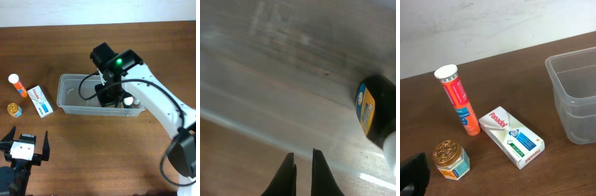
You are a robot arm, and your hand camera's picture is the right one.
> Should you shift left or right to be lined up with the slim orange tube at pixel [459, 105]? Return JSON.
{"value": "left"}
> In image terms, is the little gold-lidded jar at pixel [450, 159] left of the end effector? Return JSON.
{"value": true}
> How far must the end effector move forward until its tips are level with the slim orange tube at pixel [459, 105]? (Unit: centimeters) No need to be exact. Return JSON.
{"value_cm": 18}
